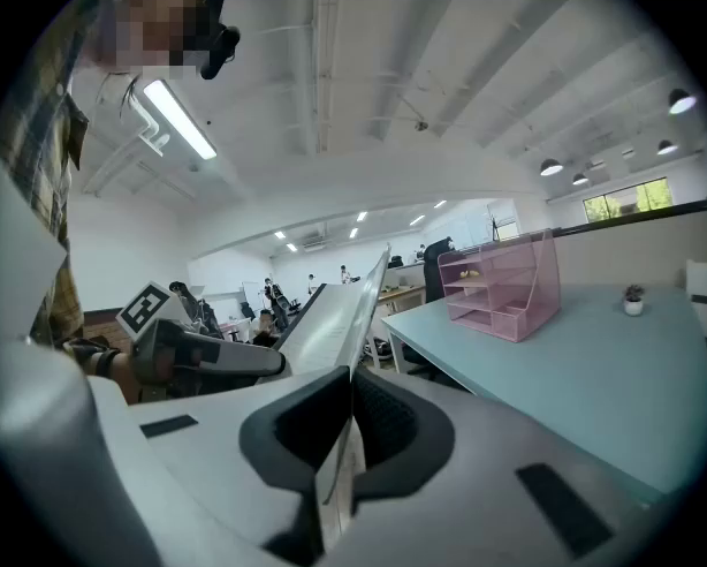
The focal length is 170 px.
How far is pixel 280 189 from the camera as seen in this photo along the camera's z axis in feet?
8.744

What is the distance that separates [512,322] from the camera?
0.368m

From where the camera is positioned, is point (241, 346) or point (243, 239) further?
point (243, 239)

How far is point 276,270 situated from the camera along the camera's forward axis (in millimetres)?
5618

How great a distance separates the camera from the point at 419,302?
186.1 cm

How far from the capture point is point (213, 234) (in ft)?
8.585

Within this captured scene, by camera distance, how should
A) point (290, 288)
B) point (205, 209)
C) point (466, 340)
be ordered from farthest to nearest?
point (290, 288), point (205, 209), point (466, 340)

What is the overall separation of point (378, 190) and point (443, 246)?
2241 mm

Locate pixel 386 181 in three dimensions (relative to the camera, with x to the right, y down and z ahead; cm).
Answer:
(61.2, -191.2, 295.4)

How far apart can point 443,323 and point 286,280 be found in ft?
18.586

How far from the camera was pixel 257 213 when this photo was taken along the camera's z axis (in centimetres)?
266.9

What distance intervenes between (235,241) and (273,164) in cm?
152.2

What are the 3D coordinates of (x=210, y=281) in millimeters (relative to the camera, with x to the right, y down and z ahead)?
(-3058, -33, 3105)

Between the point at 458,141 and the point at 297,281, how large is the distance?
6.010m

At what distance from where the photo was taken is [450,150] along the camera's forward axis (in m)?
3.004

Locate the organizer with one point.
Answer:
[504, 287]

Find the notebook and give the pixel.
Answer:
(332, 320)

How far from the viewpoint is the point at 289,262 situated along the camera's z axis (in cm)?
565.1

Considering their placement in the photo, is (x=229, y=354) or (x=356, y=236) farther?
(x=356, y=236)
